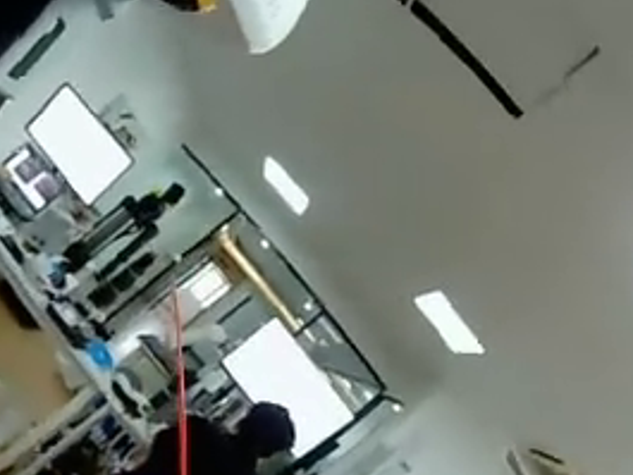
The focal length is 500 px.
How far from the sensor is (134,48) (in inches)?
151.34

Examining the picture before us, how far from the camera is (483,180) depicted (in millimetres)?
2367

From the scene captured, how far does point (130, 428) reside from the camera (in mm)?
1775

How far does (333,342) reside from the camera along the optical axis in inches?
243.56

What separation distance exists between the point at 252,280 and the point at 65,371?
2.723 m

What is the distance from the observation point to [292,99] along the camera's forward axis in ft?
11.648

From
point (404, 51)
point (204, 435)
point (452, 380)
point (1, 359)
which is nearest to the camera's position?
point (204, 435)

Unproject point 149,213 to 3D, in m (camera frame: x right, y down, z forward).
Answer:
(-1.392, -0.219, 4.076)

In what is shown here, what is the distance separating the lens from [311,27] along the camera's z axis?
262.4 centimetres

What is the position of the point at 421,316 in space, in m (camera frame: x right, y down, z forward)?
(0.930, 0.650, 4.298)

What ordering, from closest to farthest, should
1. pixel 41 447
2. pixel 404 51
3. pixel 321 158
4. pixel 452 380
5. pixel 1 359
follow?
1. pixel 41 447
2. pixel 404 51
3. pixel 1 359
4. pixel 321 158
5. pixel 452 380

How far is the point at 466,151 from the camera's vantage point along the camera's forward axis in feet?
7.651

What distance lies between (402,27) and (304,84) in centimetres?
126.8

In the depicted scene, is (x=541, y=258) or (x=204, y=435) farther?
(x=541, y=258)

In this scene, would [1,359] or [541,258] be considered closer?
[541,258]

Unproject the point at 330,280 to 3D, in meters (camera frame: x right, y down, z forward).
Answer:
(0.171, 0.501, 5.967)

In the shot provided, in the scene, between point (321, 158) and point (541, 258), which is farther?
point (321, 158)

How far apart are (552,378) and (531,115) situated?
177.9 centimetres

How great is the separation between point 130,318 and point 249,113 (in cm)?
281.0

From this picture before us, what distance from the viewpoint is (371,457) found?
4.642 meters

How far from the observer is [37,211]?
2.322 meters

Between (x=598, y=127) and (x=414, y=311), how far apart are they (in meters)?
3.030

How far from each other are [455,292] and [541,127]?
6.012 ft
